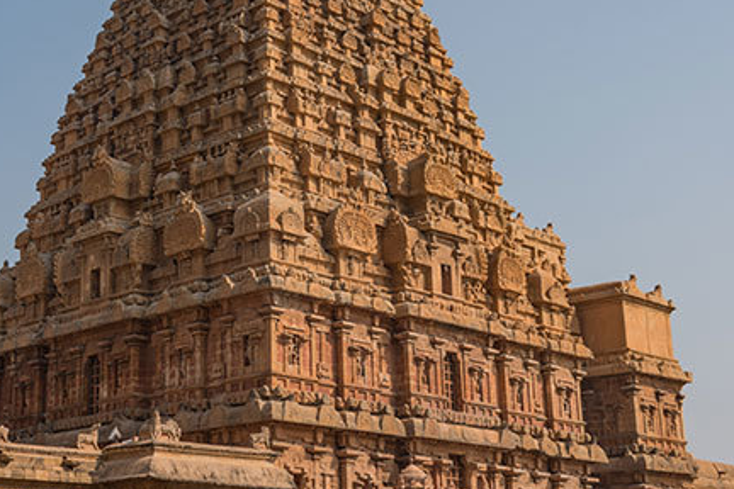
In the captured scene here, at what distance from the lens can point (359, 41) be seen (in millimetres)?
51442

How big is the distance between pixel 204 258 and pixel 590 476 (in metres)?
18.0

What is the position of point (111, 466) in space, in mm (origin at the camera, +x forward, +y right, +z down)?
(27989, -5573, 4834)

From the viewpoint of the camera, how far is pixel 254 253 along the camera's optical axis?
138 ft

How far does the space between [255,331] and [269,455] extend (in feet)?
35.7

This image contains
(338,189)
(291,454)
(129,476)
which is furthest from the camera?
(338,189)

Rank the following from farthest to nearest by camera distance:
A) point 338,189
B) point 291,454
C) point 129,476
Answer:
point 338,189 > point 291,454 > point 129,476

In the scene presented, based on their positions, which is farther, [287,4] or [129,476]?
[287,4]

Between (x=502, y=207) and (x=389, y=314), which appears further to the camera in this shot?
(x=502, y=207)

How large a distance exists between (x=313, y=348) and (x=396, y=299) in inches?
178

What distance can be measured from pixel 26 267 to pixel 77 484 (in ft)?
73.4

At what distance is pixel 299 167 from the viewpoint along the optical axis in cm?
4524

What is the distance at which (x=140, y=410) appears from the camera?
142ft

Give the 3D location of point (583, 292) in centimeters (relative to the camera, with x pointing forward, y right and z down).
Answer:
(5623, 911, 203)

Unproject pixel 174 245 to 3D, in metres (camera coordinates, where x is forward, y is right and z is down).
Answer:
(43.96, -6.60, 0.03)

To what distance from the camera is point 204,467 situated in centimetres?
2799

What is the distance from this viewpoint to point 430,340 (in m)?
45.4

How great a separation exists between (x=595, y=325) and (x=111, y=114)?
72.4ft

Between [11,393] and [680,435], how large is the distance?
1094 inches

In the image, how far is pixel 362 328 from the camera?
142ft

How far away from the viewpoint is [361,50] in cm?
5115

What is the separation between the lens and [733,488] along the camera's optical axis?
57.3 m

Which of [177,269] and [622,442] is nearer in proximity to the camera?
[177,269]
